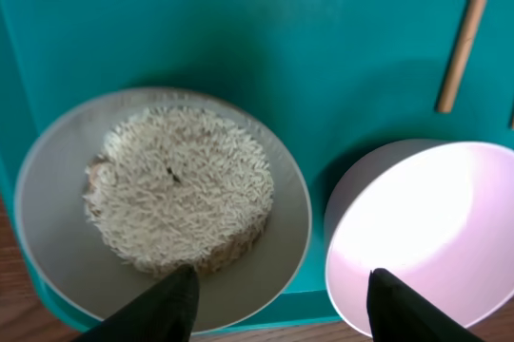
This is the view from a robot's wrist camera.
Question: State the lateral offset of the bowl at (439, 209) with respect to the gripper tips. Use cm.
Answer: The left-right offset of the bowl at (439, 209) with respect to the end effector is 9.5cm right.

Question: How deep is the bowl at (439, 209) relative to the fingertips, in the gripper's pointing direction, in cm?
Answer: The forward distance from the fingertips along the gripper's axis to the bowl at (439, 209) is 8.8cm.

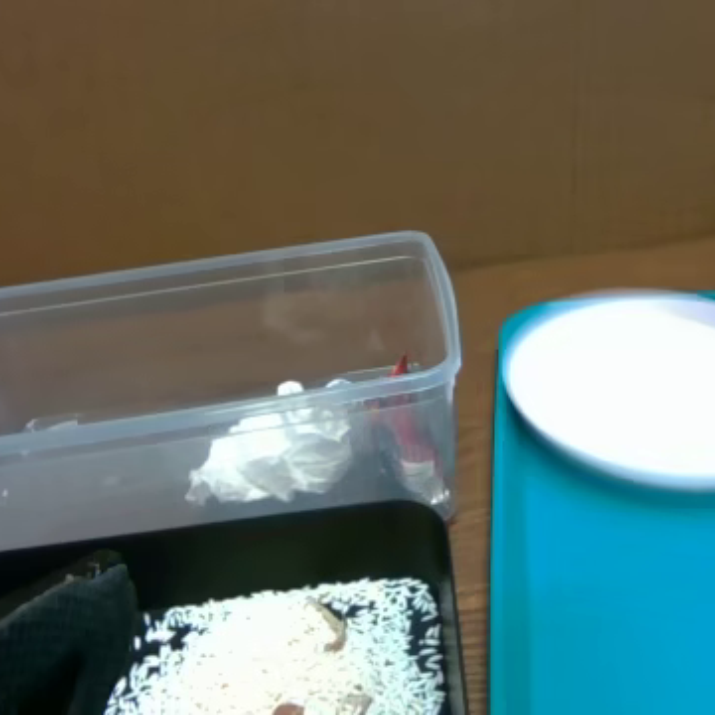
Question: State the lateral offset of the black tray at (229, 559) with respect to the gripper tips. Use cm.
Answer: The left-right offset of the black tray with respect to the end effector is 9.6cm left.

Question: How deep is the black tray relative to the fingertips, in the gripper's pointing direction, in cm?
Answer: The forward distance from the fingertips along the gripper's axis to the black tray is 14.9cm.

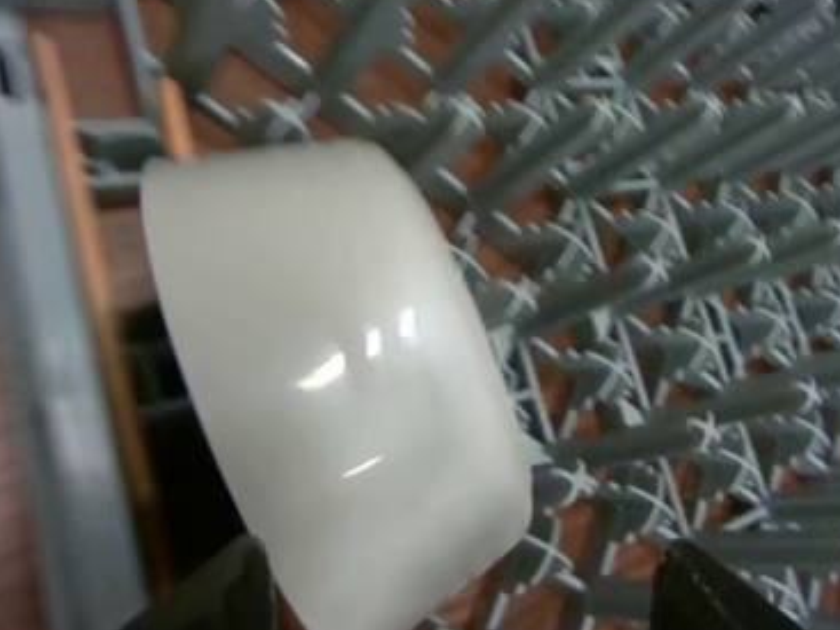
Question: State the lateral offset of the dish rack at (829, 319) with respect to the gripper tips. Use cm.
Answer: The left-right offset of the dish rack with respect to the end effector is 18.0cm right.

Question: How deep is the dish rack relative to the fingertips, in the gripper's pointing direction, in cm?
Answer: The forward distance from the fingertips along the gripper's axis to the dish rack is 25.9cm.

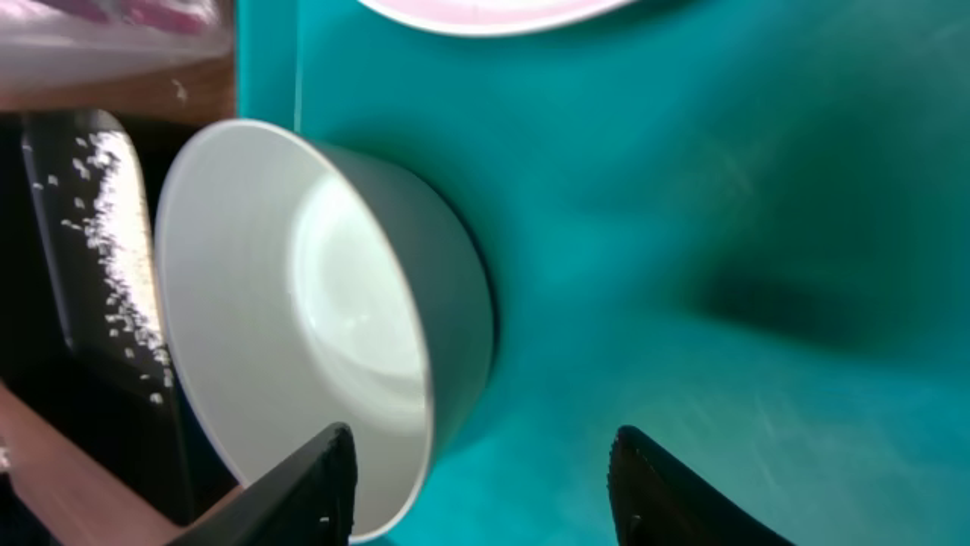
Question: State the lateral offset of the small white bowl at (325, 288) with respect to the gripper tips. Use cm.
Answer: The left-right offset of the small white bowl at (325, 288) with respect to the end effector is 6.0cm left.

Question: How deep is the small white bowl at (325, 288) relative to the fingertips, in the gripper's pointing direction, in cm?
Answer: The forward distance from the fingertips along the gripper's axis to the small white bowl at (325, 288) is 9.5cm.

